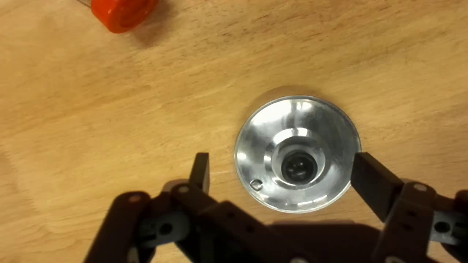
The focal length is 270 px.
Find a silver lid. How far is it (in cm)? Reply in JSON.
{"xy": [298, 143], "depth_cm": 19.3}
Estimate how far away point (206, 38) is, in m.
0.20
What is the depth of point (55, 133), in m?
0.23
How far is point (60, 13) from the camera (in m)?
0.21
